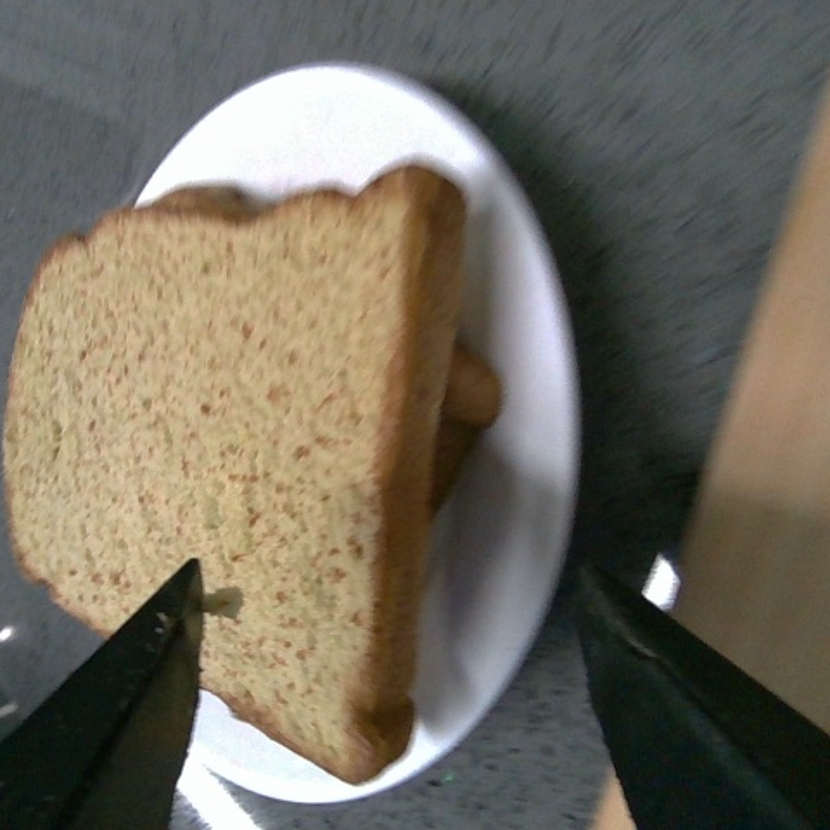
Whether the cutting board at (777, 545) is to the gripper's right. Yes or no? yes
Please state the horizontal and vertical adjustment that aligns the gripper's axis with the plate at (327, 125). 0.6 centimeters left and 4.6 centimeters up
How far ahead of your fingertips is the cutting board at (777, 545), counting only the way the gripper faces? 1.8 centimeters
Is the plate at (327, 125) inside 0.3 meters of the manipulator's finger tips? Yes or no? yes
